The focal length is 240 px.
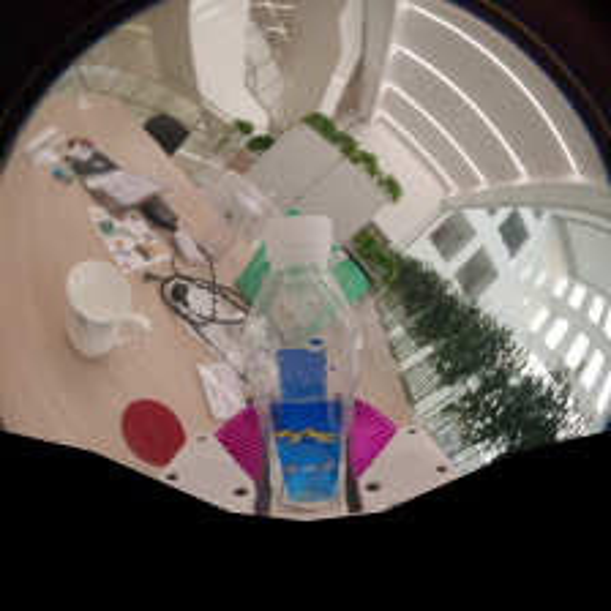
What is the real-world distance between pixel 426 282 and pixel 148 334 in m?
4.396

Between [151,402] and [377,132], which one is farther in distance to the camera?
[377,132]

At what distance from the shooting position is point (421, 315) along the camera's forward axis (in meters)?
3.597

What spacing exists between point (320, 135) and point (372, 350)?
3215 millimetres

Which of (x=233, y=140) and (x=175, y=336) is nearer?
(x=175, y=336)

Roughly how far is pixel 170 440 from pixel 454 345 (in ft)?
10.187

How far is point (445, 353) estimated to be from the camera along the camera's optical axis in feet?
8.557

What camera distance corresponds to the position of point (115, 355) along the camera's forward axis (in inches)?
9.07

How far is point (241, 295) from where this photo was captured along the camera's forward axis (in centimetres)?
59.2

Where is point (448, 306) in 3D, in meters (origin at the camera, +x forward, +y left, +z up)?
(3.092, -2.101, -0.040)

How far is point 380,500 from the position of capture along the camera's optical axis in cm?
5.2

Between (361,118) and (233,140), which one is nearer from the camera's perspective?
(233,140)

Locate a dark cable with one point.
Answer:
(197, 290)

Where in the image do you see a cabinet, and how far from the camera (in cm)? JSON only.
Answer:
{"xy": [293, 173], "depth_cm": 252.7}

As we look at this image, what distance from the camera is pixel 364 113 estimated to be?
17.873 ft

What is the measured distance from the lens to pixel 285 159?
8.127 ft

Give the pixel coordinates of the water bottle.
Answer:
(301,369)

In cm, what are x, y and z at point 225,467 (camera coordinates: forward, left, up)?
(6.9, 3.0, -6.1)

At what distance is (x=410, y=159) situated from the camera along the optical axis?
229.52 inches

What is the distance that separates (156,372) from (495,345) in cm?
288.9

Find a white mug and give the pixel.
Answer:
(102,304)
